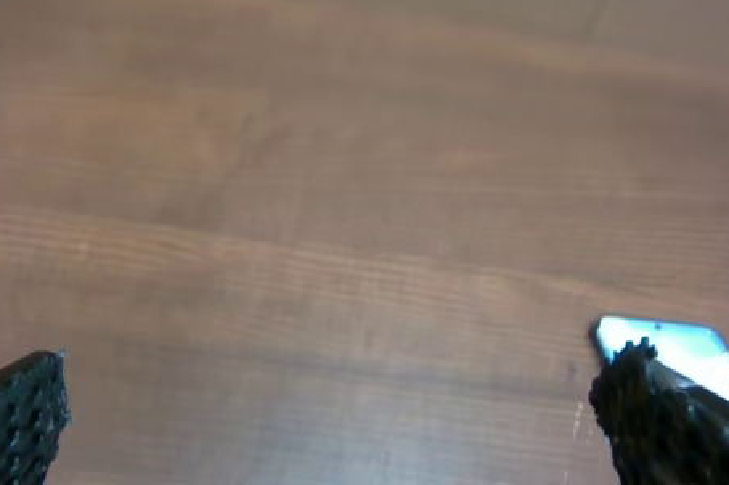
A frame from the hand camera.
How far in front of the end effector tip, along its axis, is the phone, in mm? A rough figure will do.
153 mm.
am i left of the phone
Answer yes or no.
Yes.
